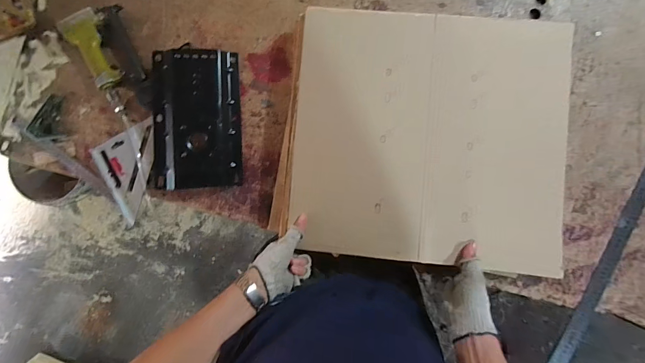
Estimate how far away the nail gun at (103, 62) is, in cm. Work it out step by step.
Opposite edges: (105, 7), (147, 110)
Physical span ≈ 22.9 cm
Span in the image = √((147 - 105)² + (110 - 7)²) = 111 px
Focal length ≈ 310 px
Distance from the camera = focal length × physical span / span in the image = 310 × 22.9 / 111 = 64.0 cm
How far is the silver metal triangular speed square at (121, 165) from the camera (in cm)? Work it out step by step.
Opposite edges: (130, 127), (130, 226)
Physical span ≈ 20.3 cm
Span in the image = 226 - 127 = 99 px
Distance from the camera = focal length × physical span / span in the image = 310 × 20.3 / 99 = 63.6 cm
